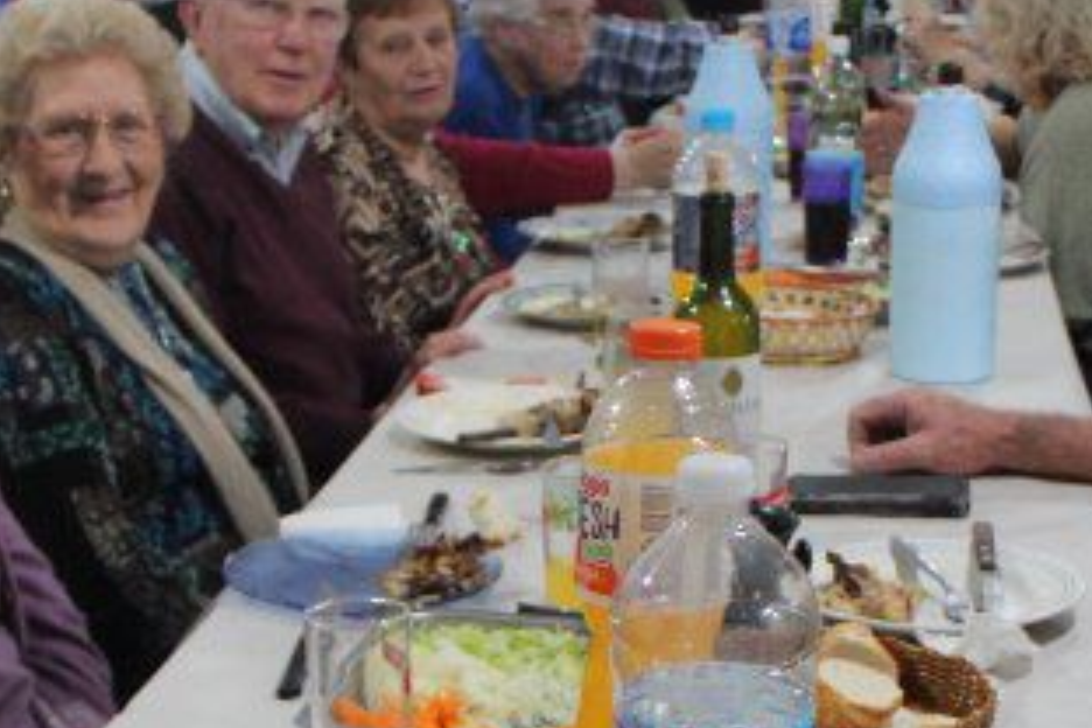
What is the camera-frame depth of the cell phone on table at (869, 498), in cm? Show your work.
Edge pixels: (789, 493), (970, 496)
Real size across the line of sight ~ 17.4 cm
Size in the image = sqrt((970 - 789)**2 + (496 - 493)**2) = 181 px
Focal length ~ 2410 px
Distance from the camera = focal length * real size / size in the image = 2410 * 17.4 / 181 = 231.7 cm
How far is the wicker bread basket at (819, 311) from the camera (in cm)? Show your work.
Edge pixels: (758, 314), (882, 314)
Real size across the line of sight ~ 15.7 cm
Size in the image = 882 - 758 = 124 px
Distance from the camera = focal length * real size / size in the image = 2410 * 15.7 / 124 = 305.1 cm
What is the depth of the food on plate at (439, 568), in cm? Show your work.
Edge pixels: (381, 583), (498, 564)
Real size across the line of sight ~ 10.3 cm
Size in the image = sqrt((498 - 381)**2 + (583 - 564)**2) = 119 px
Distance from the camera = focal length * real size / size in the image = 2410 * 10.3 / 119 = 208.6 cm
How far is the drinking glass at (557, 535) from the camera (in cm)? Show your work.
Edge pixels: (563, 457), (560, 611)
Real size across the line of sight ~ 13.2 cm
Size in the image = sqrt((563 - 560)**2 + (611 - 457)**2) = 154 px
Distance from the camera = focal length * real size / size in the image = 2410 * 13.2 / 154 = 206.6 cm
